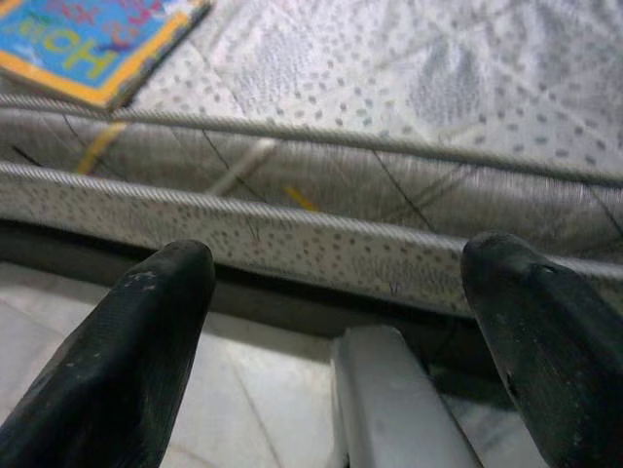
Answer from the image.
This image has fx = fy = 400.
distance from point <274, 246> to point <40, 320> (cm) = 55.8
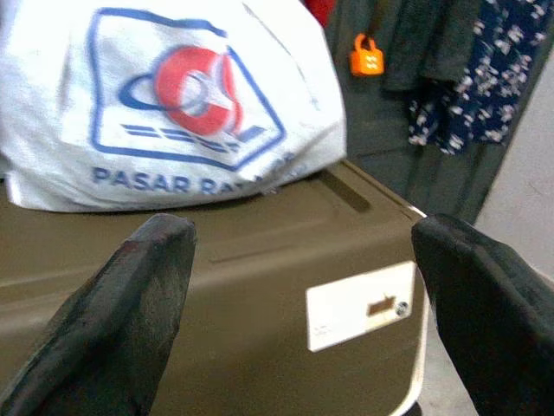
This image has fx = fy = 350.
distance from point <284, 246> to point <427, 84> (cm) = 75.1
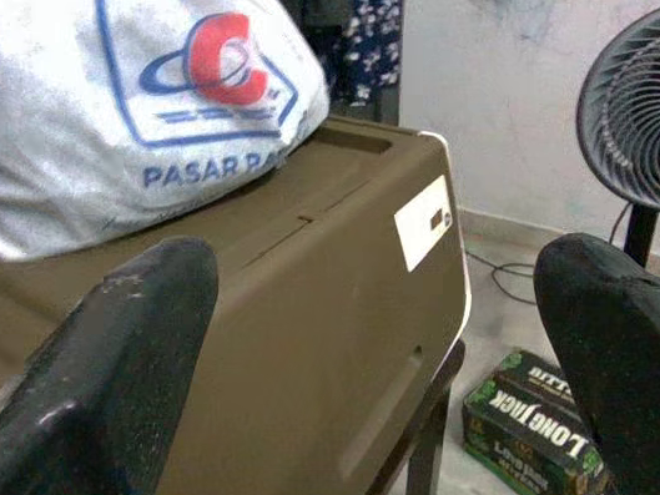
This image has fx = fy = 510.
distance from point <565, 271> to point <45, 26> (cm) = 30.0
